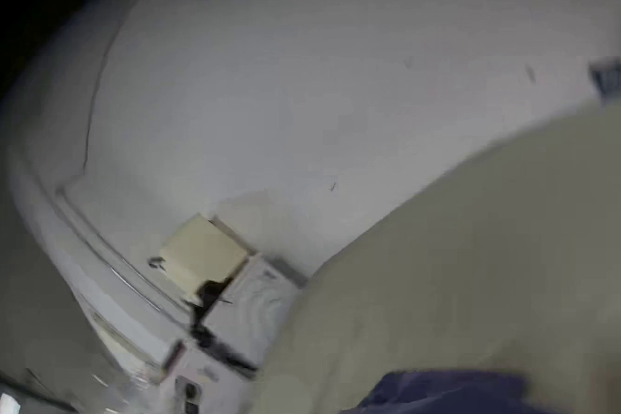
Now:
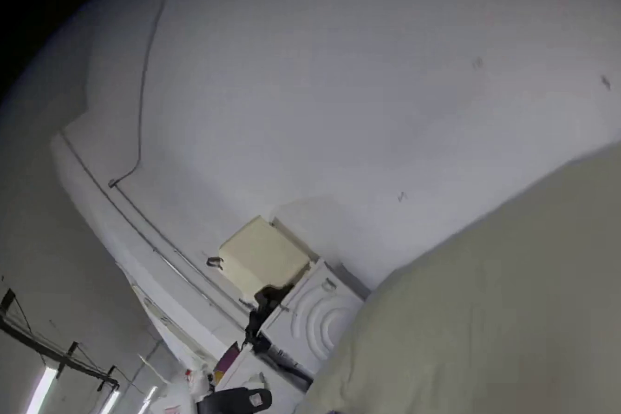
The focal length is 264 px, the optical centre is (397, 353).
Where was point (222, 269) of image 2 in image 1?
[164, 270]
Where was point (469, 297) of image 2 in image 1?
[390, 254]
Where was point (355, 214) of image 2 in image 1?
[289, 201]
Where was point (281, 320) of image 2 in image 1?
[223, 312]
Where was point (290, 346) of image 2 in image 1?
[233, 337]
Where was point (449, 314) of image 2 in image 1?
[372, 273]
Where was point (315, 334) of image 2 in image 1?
[257, 323]
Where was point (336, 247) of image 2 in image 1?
[272, 240]
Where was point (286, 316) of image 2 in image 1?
[228, 308]
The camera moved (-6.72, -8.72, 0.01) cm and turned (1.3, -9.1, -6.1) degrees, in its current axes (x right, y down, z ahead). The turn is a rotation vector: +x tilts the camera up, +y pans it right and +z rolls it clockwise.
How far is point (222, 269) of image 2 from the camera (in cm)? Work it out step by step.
Match in image 1: (164, 270)
Lens distortion: too large to triangulate
Depth by eye ≈ 130.4 cm
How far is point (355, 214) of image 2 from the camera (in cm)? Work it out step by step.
Match in image 1: (289, 201)
Lens distortion: too large to triangulate
Depth by eye ≈ 122.3 cm
